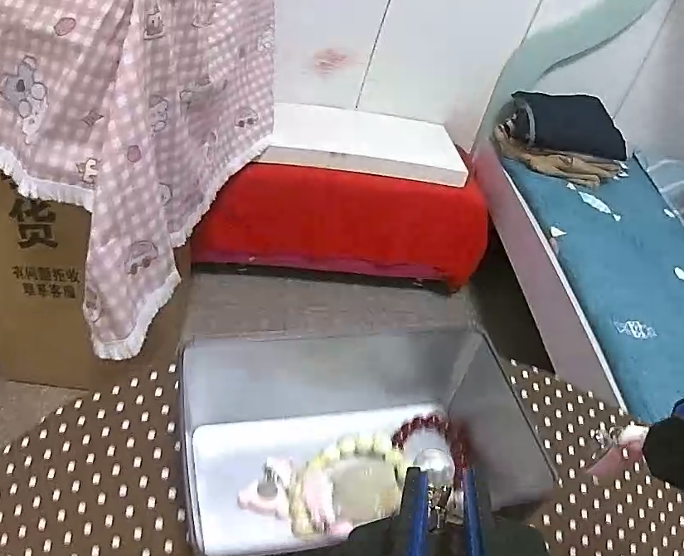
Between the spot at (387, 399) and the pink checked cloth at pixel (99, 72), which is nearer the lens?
the spot at (387, 399)
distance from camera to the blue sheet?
94.8cm
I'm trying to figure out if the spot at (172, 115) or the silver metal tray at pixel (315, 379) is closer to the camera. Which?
the silver metal tray at pixel (315, 379)
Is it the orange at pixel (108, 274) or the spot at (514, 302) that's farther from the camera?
I can't spot any orange.
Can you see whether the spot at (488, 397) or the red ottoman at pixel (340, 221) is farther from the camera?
the red ottoman at pixel (340, 221)
